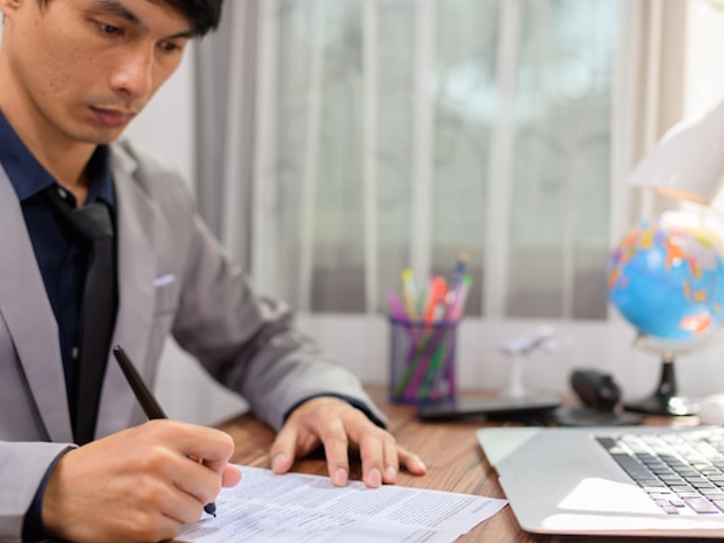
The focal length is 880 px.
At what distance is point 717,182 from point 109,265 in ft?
2.53

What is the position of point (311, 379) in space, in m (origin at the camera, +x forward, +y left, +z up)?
(1.10, 0.06, -0.14)

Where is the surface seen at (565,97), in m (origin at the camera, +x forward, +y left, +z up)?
(1.51, -0.35, 0.30)

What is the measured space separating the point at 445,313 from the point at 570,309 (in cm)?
28

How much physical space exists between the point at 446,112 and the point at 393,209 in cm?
19

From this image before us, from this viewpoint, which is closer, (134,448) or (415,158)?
(134,448)

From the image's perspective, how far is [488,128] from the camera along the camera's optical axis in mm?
1546

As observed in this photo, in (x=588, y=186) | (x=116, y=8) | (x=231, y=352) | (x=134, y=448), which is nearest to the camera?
(x=134, y=448)

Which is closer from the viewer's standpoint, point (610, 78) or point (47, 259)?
point (47, 259)

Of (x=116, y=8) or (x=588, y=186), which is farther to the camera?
(x=588, y=186)

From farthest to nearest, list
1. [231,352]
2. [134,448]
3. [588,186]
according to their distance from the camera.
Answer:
[588,186] > [231,352] > [134,448]

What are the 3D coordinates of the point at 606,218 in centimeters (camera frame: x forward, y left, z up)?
(152, -42, 9)

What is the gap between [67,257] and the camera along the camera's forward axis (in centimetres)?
104

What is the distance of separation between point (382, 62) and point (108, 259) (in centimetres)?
71

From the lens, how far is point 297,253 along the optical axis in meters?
1.62

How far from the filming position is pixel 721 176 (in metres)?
1.13

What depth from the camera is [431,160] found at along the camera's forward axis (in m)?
1.56

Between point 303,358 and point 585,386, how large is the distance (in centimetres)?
41

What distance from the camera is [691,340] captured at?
4.15ft

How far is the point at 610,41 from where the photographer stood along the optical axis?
4.90ft

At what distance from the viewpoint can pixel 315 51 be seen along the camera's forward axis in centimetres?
157

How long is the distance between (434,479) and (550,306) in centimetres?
72

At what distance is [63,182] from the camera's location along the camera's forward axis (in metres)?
1.10
